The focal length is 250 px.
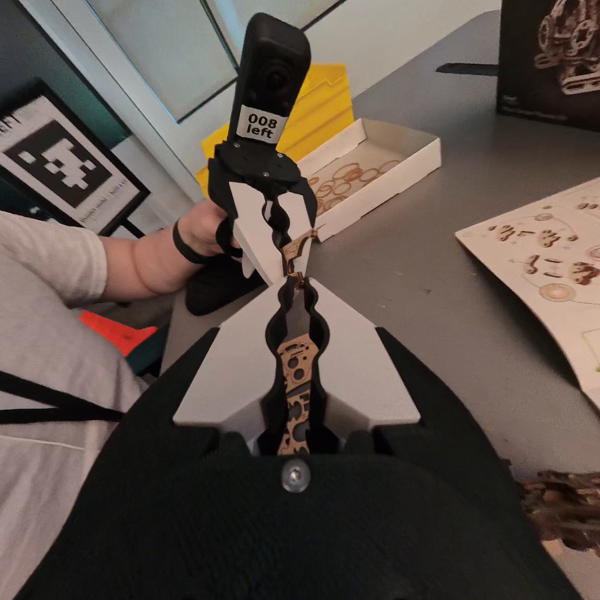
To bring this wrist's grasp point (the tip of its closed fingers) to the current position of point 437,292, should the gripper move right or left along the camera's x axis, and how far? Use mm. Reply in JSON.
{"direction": "right", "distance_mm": 115}

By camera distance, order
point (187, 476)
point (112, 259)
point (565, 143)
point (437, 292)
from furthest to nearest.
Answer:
point (112, 259) → point (565, 143) → point (437, 292) → point (187, 476)

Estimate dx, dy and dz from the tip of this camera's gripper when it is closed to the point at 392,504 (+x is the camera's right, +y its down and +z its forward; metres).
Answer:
(0.019, 0.051, -0.107)

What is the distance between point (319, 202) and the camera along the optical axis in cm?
37.4

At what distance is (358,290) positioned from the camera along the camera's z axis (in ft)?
0.810

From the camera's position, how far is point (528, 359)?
0.507ft

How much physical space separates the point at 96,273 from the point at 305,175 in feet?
1.164

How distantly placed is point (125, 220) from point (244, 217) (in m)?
0.780

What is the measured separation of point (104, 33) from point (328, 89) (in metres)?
2.600

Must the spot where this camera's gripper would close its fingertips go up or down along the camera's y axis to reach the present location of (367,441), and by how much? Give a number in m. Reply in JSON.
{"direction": "down", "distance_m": 0.046}

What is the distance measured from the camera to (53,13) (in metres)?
1.661

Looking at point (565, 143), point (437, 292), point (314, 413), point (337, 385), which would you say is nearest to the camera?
point (337, 385)

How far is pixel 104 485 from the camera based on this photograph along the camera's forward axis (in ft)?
0.172

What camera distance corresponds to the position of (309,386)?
0.693 ft

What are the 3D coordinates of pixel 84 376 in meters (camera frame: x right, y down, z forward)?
(-0.241, 0.085, 0.282)

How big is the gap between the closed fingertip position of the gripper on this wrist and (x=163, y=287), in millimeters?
325

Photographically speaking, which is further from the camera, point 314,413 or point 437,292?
point 437,292

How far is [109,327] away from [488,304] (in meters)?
1.971

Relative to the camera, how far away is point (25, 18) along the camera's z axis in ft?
2.745

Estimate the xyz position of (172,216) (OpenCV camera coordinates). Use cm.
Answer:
(-129.3, -84.6, 255.6)

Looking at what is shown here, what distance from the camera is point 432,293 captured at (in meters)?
0.209

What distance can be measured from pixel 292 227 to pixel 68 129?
82.6 centimetres

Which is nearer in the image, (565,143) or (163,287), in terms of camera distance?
(565,143)

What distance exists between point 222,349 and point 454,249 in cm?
22.4

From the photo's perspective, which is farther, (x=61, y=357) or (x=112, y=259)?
(x=112, y=259)

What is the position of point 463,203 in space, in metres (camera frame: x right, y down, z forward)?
(0.163, -0.096, 0.250)

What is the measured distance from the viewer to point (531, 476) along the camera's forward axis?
127 millimetres
